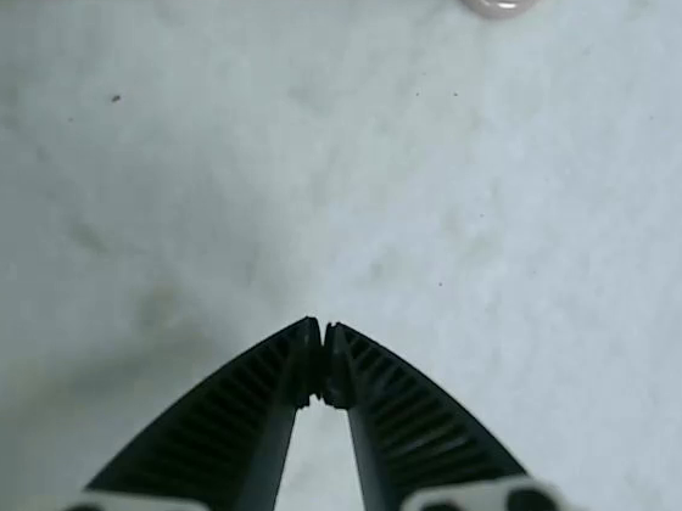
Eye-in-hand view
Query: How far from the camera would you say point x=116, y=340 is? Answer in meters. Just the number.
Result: 0.147
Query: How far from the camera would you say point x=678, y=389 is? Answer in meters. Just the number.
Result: 0.229
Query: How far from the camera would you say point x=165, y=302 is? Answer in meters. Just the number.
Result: 0.151
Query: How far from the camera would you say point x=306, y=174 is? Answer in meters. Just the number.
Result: 0.166
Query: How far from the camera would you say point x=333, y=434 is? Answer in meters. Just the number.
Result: 0.169
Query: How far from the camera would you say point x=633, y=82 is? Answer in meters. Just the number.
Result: 0.221
